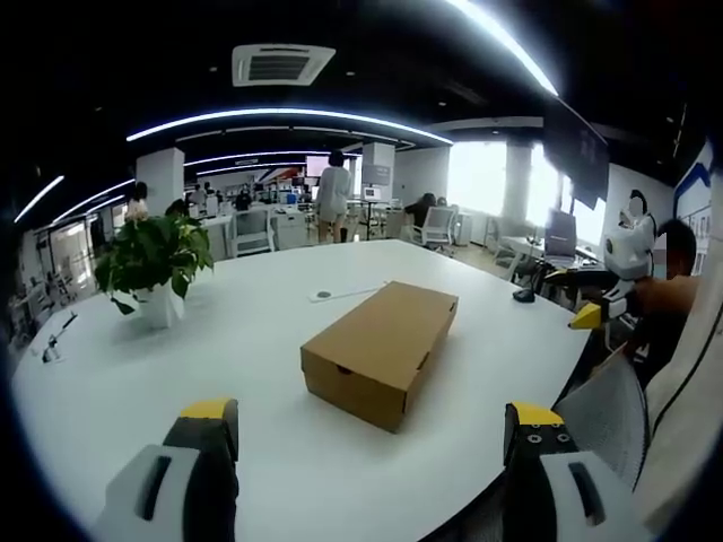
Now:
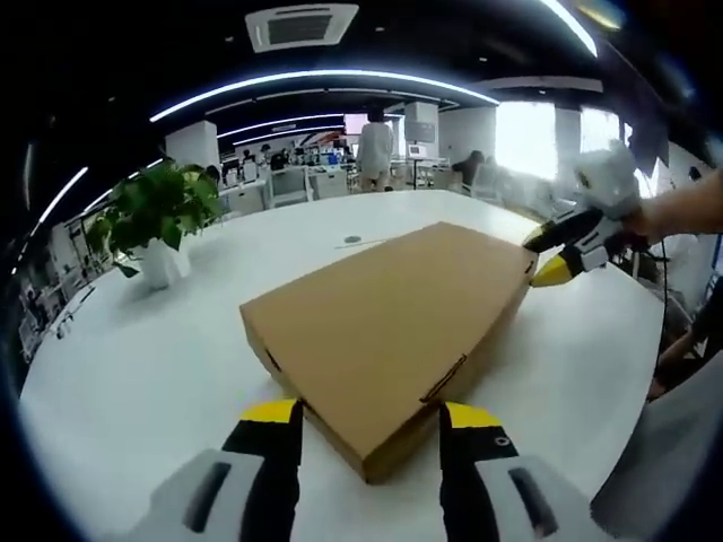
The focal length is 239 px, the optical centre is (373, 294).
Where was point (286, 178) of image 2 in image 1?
[249, 220]
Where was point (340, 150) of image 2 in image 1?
[298, 188]
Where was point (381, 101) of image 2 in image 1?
[341, 140]
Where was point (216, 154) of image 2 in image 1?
[181, 183]
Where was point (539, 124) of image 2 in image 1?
[490, 163]
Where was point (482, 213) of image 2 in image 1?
[432, 266]
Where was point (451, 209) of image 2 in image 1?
[403, 262]
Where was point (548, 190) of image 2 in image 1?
[495, 226]
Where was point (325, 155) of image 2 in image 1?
[283, 192]
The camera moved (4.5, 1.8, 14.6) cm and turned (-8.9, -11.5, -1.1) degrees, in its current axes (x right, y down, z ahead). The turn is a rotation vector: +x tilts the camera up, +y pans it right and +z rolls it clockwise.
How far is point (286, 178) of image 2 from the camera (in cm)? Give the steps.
Match in image 1: (249, 220)
Lens distortion: too large to triangulate
Depth by eye ≈ 214.7 cm
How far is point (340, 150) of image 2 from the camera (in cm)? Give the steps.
Match in image 1: (298, 188)
Lens distortion: too large to triangulate
Depth by eye ≈ 496.7 cm
